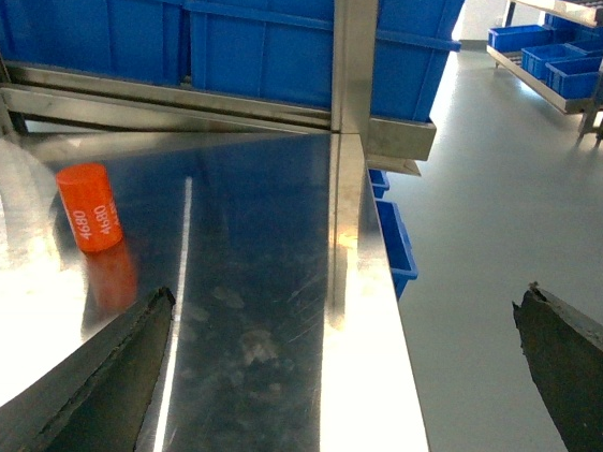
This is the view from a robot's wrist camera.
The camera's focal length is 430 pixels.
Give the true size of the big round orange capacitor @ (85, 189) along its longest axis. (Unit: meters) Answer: 0.093m
